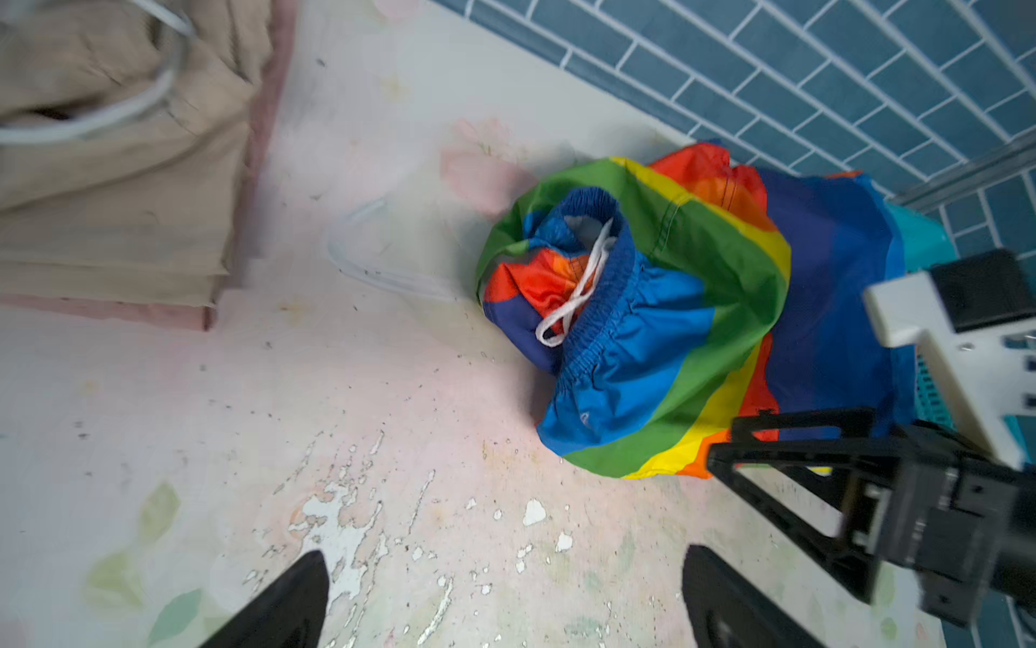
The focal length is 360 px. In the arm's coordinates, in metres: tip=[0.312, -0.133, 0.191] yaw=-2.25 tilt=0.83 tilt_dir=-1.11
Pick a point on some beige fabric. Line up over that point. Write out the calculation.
Beige fabric: at (116, 203)
Where the gripper would land: (389, 496)
Offset right in the picture: about -0.157 m
Offset up in the picture: about 0.146 m
Picture right, in the arm's axes = (cos(yaw), sin(yaw)) = (cos(-2.25), sin(-2.25)) = (-0.628, -0.778)
Picture up, in the arm's axes = (-sin(yaw), cos(yaw)) = (0.778, -0.628)
Move = offset right * picture right + offset up * picture up = -0.157 * (-0.628, -0.778) + 0.146 * (0.778, -0.628) = (0.212, 0.030) m
Target = tip + move = (0.312, -0.133) + (0.212, 0.030) = (0.524, -0.103) m
Length of the move = sqrt(0.212^2 + 0.030^2) = 0.214 m
Lined up already (within 0.02 m)? 0.214 >= 0.02, so no
